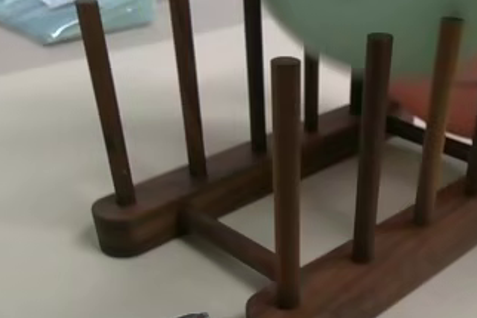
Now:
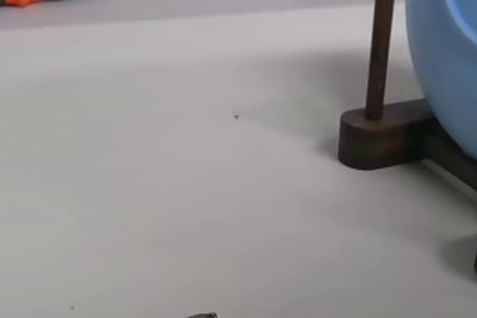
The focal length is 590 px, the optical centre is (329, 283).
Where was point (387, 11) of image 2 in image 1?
[109, 99]
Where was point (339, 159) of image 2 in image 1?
[102, 249]
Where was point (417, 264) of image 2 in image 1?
out of view
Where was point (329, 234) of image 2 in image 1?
out of view
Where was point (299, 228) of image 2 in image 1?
out of view
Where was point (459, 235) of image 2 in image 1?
out of view
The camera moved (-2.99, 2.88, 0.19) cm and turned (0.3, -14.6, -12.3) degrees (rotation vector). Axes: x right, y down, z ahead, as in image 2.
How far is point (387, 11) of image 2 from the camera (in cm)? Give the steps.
In image 1: (109, 99)
Lens distortion: small
Corrected for the turn = (109, 99) rotated by (-0.3, 14.6, 12.3) degrees = (308, 87)
Shift in x = 308 − 387 = -79 px
Pixels from centre = 308 − 329 = -21 px
Depth = (focal length × move right − pixels from centre × move ahead) / shift = (590 × (-2.99) − (-21) × 0.19) / (-79) = (-1764.1 − (-3.99)) / (-79) = -1760.11 / (-79) = 22.3 cm
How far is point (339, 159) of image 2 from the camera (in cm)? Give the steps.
In image 1: (102, 249)
Lens distortion: small
Corrected for the turn = (102, 249) rotated by (-0.3, 14.6, 12.3) degrees = (272, 225)
Shift in x = 272 − 339 = -67 px
Pixels from centre = 272 − 329 = -57 px
Depth = (focal length × move right − pixels from centre × move ahead) / shift = (590 × (-2.99) − (-57) × 0.19) / (-67) = (-1764.1 − (-10.83)) / (-67) = -1753.27 / (-67) = 26.2 cm
